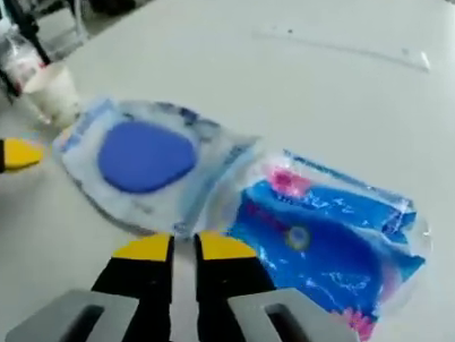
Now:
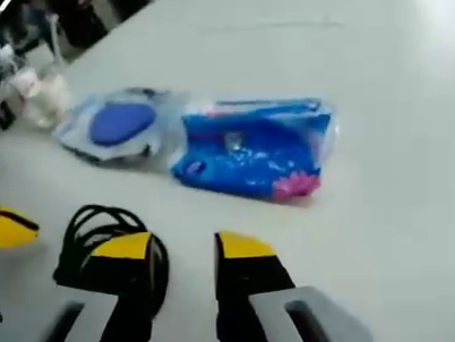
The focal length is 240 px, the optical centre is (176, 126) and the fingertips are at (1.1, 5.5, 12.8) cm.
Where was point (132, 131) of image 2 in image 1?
[158, 184]
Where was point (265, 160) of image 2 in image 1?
[325, 270]
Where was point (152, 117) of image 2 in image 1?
[191, 165]
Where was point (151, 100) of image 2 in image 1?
[190, 129]
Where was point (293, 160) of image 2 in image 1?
[356, 284]
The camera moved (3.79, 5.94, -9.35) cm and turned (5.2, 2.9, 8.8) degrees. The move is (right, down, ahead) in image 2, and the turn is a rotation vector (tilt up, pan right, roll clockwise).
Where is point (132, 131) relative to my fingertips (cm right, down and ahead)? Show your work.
In image 1: (158, 184)
Lens distortion: small
With the camera's turn undone = (158, 184) rotated by (-5.2, -2.9, -8.8) degrees = (156, 211)
Shift in y = 211 - 131 = 80 px
Pixels from centre = 211 - 126 = 85 px
Depth = (focal length · move down - pixels from centre · move ahead) / shift = (240 · 5.94 - 85 · (-9.35)) / 80 = (1425.6 - (-794.75)) / 80 = 2220.35 / 80 = 27.8 cm
Right of the camera = (x - centre x) · depth / focal length = (132 - 176) · 27.8 / 240 = -5.1 cm
Down from the camera = (y - centre y) · depth / focal length = (131 - 126) · 27.8 / 240 = 0.6 cm
From the fingertips = (right, down, depth) - fingertips = (-5.1, 0.6, 27.8) - (1.1, 5.5, 12.8) = (-6.2, -4.9, 15.0) cm
Between the fingers? no
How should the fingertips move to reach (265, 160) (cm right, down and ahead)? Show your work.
In image 1: (325, 270)
Lens distortion: too large to triangulate
Estimated depth ≈ 18.6 cm
Right of the camera ≈ 7.2 cm
Down from the camera ≈ 2.8 cm
From the fingertips = (right, down, depth) - fingertips = (7.2, 2.8, 18.6) - (1.1, 5.5, 12.8) = (6.1, -2.7, 5.8) cm
Between the fingers? no
